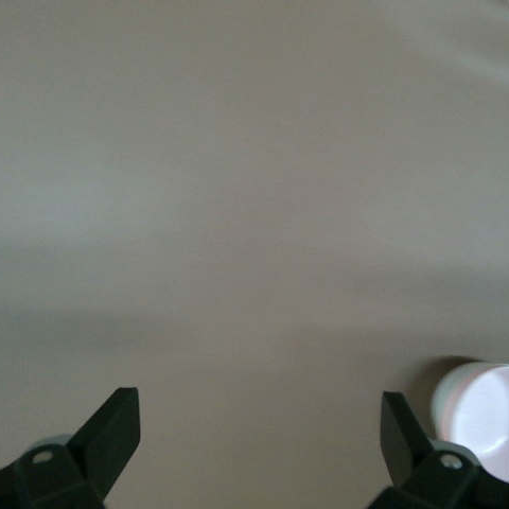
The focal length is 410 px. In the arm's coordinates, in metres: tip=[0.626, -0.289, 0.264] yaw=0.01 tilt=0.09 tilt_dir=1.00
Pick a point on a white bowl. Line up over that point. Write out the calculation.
White bowl: at (498, 410)
Going straight down, the gripper lands at: (264, 317)
Error right in the picture ≈ 0.236 m
Error up in the picture ≈ -0.100 m
Picture right, in the arm's axes = (cos(yaw), sin(yaw)) = (cos(0.01), sin(0.01)) = (1.000, 0.010)
Picture up, in the arm's axes = (-sin(yaw), cos(yaw)) = (-0.010, 1.000)
Move = error right * picture right + error up * picture up = 0.236 * (1.000, 0.010) + (-0.100) * (-0.010, 1.000) = (0.237, -0.098) m
New position = tip + move = (0.626, -0.289) + (0.237, -0.098) = (0.863, -0.387) m
Length of the move = sqrt(0.237^2 + (-0.098)^2) = 0.256 m
Lined up to begin with (within 0.02 m)? 0.256 >= 0.02, so no
